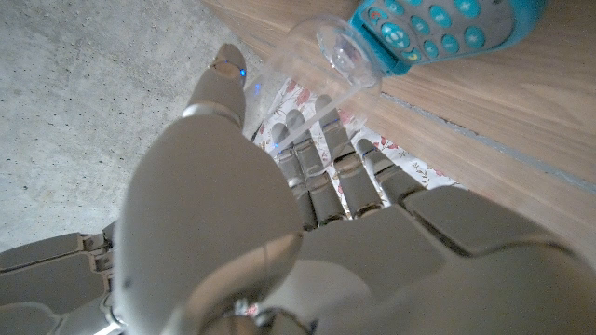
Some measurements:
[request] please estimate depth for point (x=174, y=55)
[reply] 65.9 cm
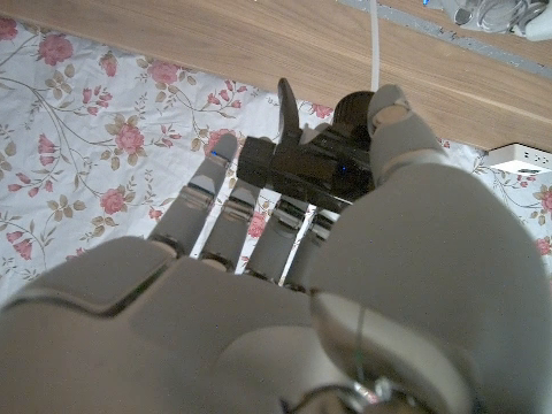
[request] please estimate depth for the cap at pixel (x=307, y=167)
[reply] 12.8 cm
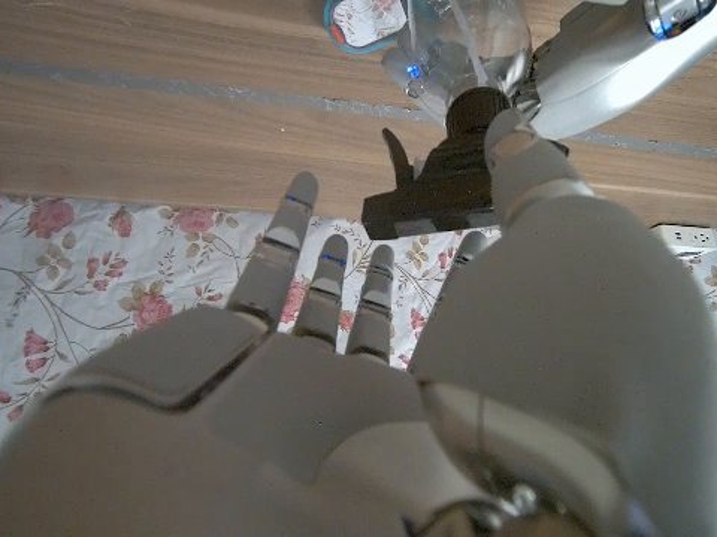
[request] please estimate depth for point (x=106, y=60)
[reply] 34.8 cm
